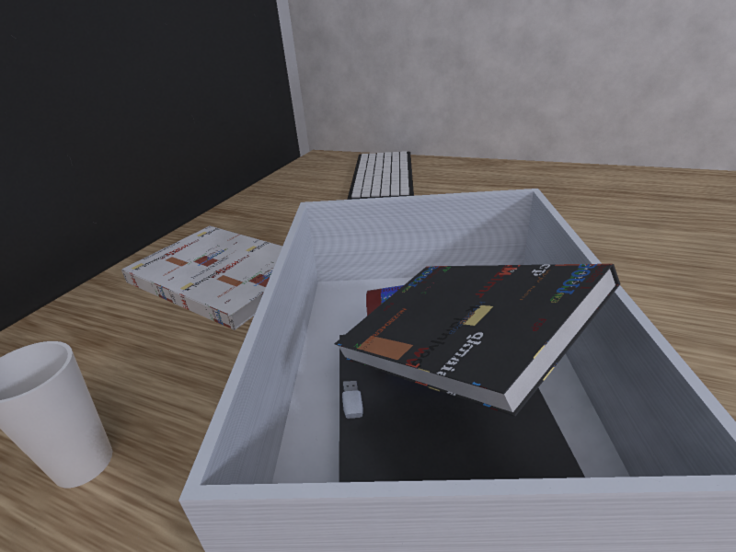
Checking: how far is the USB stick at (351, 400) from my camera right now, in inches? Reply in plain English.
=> 14.9 inches.
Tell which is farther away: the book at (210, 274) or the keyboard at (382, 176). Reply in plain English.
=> Looks like the keyboard.
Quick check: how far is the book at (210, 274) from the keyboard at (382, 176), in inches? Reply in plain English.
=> They're about 18.4 inches apart.
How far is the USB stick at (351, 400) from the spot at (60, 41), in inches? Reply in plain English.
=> Around 26.8 inches.
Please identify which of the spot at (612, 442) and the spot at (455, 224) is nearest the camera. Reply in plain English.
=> The spot at (612, 442), I think.
